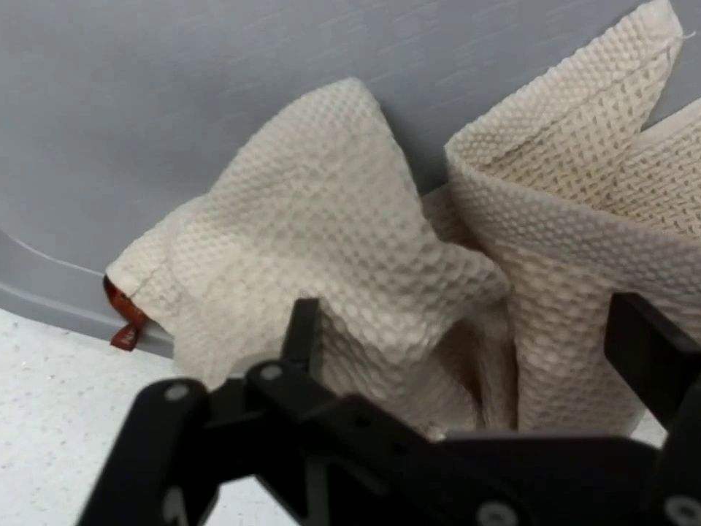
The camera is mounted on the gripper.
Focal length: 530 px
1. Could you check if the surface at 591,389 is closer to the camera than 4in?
no
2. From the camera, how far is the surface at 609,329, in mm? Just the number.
154
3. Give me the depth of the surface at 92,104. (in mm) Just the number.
185
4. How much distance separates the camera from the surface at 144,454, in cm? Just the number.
8.9
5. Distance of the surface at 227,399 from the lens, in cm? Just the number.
11.3
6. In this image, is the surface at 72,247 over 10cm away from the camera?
yes
